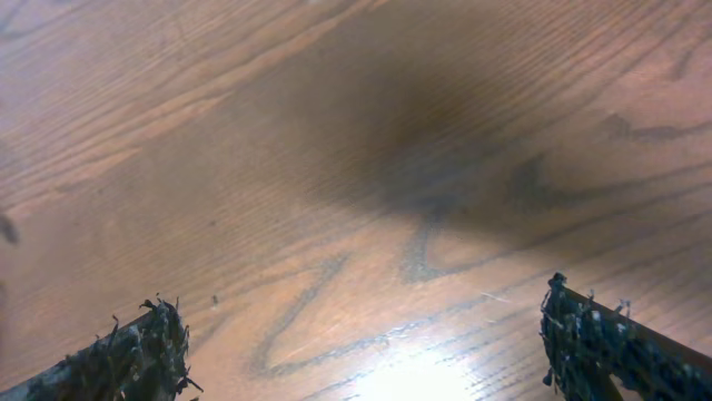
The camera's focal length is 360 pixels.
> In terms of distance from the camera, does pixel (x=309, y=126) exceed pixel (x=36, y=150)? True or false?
False
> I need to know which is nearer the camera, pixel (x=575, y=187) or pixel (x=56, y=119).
Pixel (x=575, y=187), I think.
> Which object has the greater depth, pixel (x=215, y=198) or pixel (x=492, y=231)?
Pixel (x=215, y=198), by depth.
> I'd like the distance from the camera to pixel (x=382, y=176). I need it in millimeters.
Maybe 281 mm.
